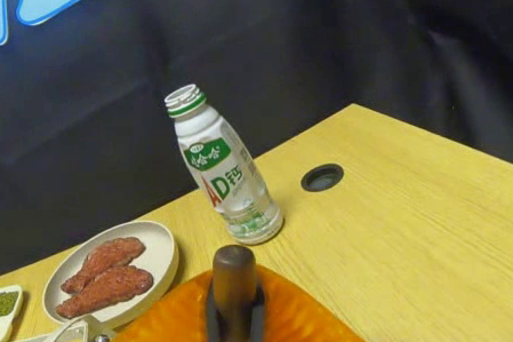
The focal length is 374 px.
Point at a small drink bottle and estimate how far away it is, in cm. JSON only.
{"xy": [225, 166], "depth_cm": 34.2}
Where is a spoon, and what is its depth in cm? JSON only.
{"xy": [233, 286], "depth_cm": 10.7}
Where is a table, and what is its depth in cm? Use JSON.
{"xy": [465, 270], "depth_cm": 22.5}
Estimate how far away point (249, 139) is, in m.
0.630
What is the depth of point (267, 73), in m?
0.613
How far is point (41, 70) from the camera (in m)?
0.541
